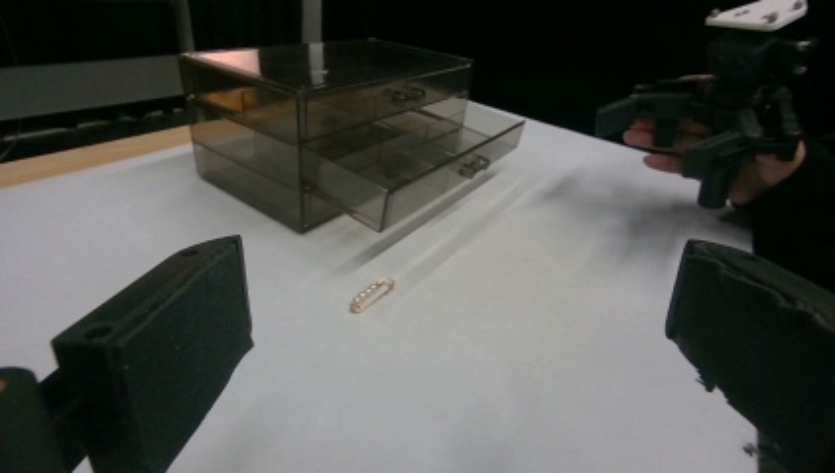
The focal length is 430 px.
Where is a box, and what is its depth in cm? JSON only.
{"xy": [325, 109], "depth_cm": 29.1}
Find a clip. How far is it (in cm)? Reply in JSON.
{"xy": [371, 294], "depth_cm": 27.2}
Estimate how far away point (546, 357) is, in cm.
24.6
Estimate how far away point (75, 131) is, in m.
1.839
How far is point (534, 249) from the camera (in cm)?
34.4
